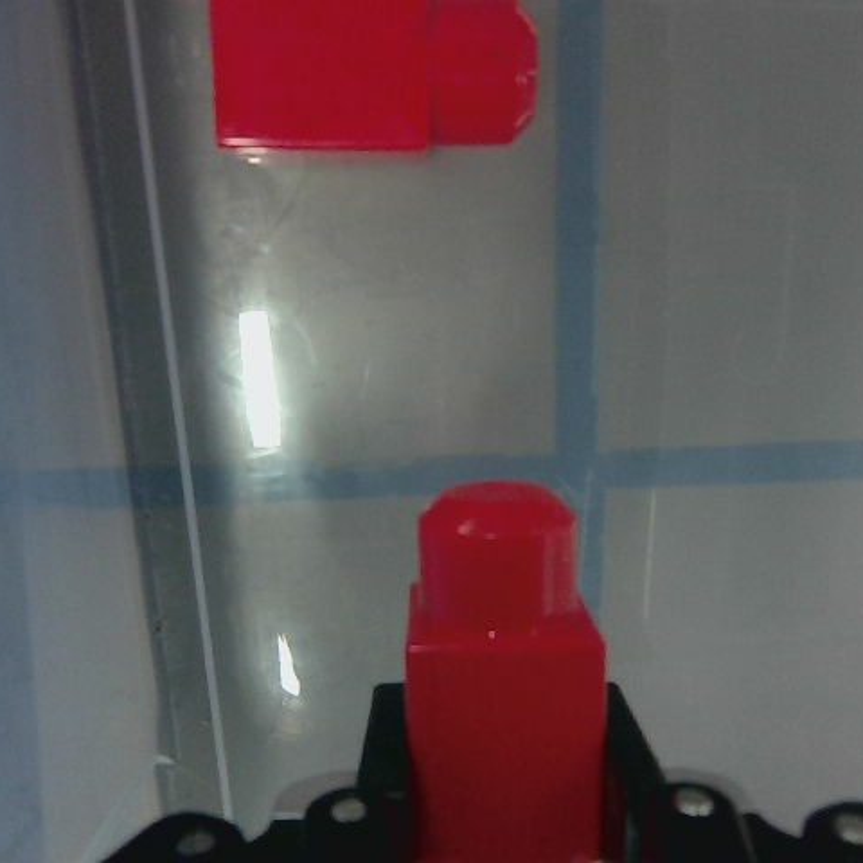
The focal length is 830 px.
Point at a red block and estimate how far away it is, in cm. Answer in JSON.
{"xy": [504, 642], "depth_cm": 12.9}
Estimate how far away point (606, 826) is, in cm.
10.8
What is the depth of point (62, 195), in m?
0.17
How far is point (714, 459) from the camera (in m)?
0.20
